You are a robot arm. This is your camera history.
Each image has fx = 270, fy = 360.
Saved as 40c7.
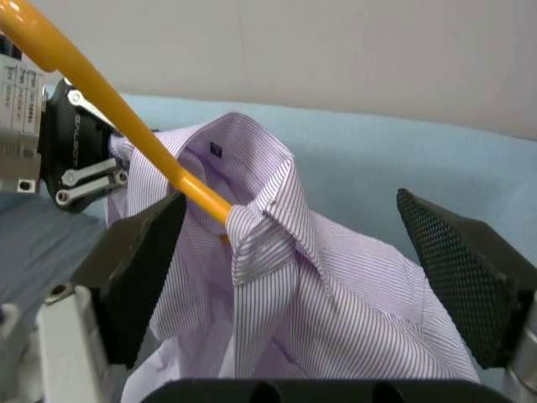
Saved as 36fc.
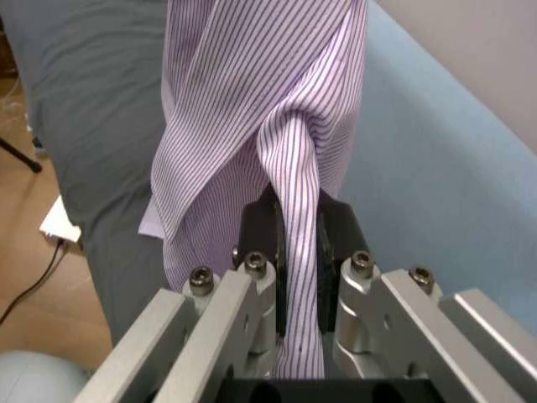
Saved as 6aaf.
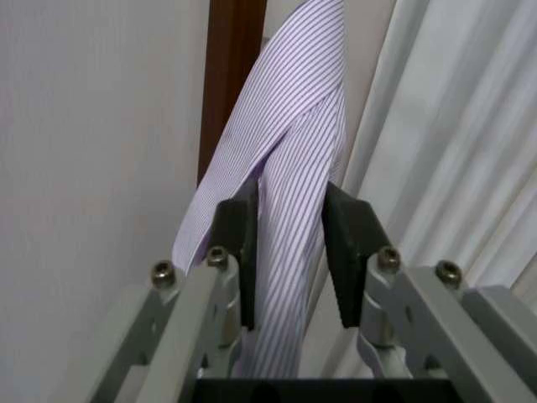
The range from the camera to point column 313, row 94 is 13cm.
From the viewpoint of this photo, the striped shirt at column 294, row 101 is 13cm away.
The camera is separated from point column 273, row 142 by 13cm.
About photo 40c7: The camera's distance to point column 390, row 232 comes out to 59cm.
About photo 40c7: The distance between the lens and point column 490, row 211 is 50cm.
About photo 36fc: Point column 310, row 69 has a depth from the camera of 12cm.
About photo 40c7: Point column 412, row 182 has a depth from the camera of 55cm.
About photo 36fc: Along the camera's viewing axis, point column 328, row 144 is 13cm out.
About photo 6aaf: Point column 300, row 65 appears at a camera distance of 13cm.
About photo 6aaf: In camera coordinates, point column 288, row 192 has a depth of 13cm.
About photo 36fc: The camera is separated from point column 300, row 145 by 12cm.
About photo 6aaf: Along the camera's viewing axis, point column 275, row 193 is 13cm out.
